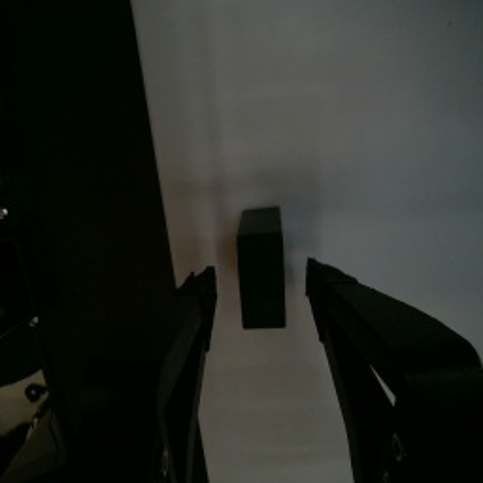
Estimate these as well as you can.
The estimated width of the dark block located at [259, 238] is 21 millimeters.
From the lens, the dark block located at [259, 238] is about 132 millimeters away.
